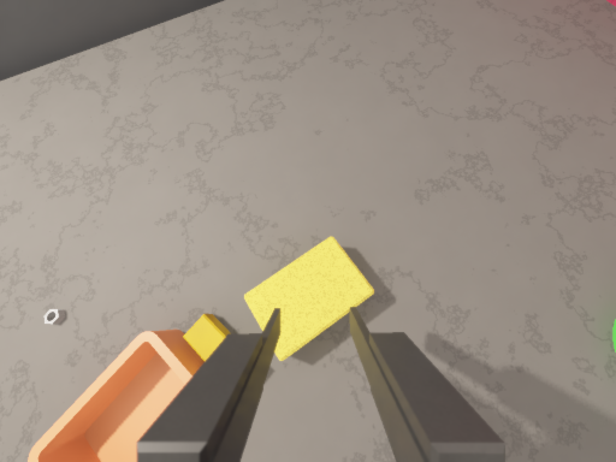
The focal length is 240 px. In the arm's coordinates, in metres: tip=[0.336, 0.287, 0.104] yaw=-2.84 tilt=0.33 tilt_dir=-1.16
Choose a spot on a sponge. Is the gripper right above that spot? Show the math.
Sponge: at (309, 295)
Where the gripper would land: (317, 318)
Gap right in the image ≈ -0.006 m
Gap up in the image ≈ 0.018 m
Image right, in the arm's axes = (cos(yaw), sin(yaw)) = (cos(-2.84), sin(-2.84)) = (-0.955, -0.297)
Image up, in the arm's axes = (-sin(yaw), cos(yaw)) = (0.297, -0.955)
Move = gap right * image right + gap up * image up = -0.006 * (-0.955, -0.297) + 0.018 * (0.297, -0.955) = (0.011, -0.015) m
Target = tip + move = (0.336, 0.287) + (0.011, -0.015) = (0.347, 0.272) m
Distance to move = sqrt(0.011^2 + (-0.015)^2) = 0.019 m
Lined up (within 0.02 m)? 0.019 < 0.02, so yes
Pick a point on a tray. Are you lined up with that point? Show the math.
Tray: at (122, 402)
Where the gripper would land: (317, 318)
Gap right in the image ≈ -0.165 m
Gap up in the image ≈ -0.064 m
Image right, in the arm's axes = (cos(yaw), sin(yaw)) = (cos(-2.84), sin(-2.84)) = (-0.955, -0.297)
Image up, in the arm's axes = (-sin(yaw), cos(yaw)) = (0.297, -0.955)
Move = gap right * image right + gap up * image up = -0.165 * (-0.955, -0.297) + (-0.064) * (0.297, -0.955) = (0.139, 0.110) m
Target = tip + move = (0.336, 0.287) + (0.139, 0.110) = (0.475, 0.397) m
Distance to move = sqrt(0.139^2 + 0.110^2) = 0.177 m
Lined up (within 0.02 m)? 0.177 >= 0.02, so no
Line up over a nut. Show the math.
Nut: at (54, 313)
Where the gripper would land: (317, 318)
Gap right in the image ≈ -0.252 m
Gap up in the image ≈ 0.007 m
Image right, in the arm's axes = (cos(yaw), sin(yaw)) = (cos(-2.84), sin(-2.84)) = (-0.955, -0.297)
Image up, in the arm's axes = (-sin(yaw), cos(yaw)) = (0.297, -0.955)
Move = gap right * image right + gap up * image up = -0.252 * (-0.955, -0.297) + 0.007 * (0.297, -0.955) = (0.243, 0.068) m
Target = tip + move = (0.336, 0.287) + (0.243, 0.068) = (0.579, 0.355) m
Distance to move = sqrt(0.243^2 + 0.068^2) = 0.252 m
Already lined up (within 0.02 m)? 0.252 >= 0.02, so no
